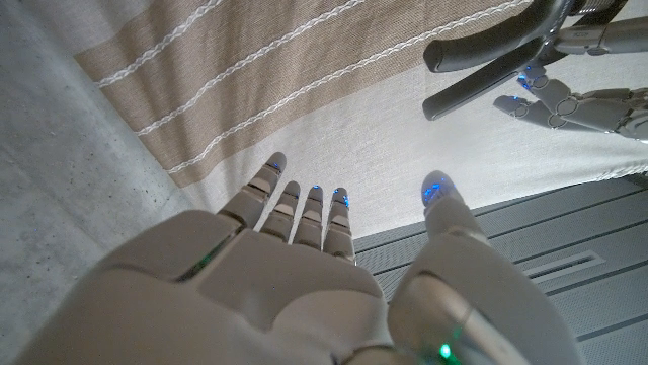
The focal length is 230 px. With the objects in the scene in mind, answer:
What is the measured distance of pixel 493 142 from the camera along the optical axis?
2.190ft

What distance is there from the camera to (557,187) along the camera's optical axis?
0.774 m

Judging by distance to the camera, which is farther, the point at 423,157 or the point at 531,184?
the point at 531,184

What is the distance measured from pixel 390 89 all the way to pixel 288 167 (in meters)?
0.329

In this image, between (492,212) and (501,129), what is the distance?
3.416 feet

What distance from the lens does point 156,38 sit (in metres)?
0.447

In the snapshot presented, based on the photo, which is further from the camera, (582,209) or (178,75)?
(582,209)

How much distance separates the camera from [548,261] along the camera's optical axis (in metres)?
1.336

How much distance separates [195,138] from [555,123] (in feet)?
2.126

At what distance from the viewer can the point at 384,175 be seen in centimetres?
69.2

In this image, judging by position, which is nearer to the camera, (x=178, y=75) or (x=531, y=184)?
(x=178, y=75)

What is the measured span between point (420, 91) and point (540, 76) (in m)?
0.384

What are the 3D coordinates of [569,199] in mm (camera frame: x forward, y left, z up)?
(1381, -1472, -48)

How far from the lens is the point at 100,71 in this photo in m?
0.469

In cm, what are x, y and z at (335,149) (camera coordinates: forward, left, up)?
(63.2, -2.2, 10.6)

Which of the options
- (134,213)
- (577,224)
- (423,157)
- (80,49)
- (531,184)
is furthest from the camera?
(577,224)

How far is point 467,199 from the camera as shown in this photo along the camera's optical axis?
76.7cm

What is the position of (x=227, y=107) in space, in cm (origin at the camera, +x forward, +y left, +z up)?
(54.1, 24.0, 18.2)

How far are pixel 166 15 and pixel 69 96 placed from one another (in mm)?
259

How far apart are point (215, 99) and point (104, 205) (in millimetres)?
312

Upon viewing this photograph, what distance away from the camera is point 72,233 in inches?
16.22

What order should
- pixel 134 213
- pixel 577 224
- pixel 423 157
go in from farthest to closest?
pixel 577 224 > pixel 423 157 > pixel 134 213

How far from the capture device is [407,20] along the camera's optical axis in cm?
49.3
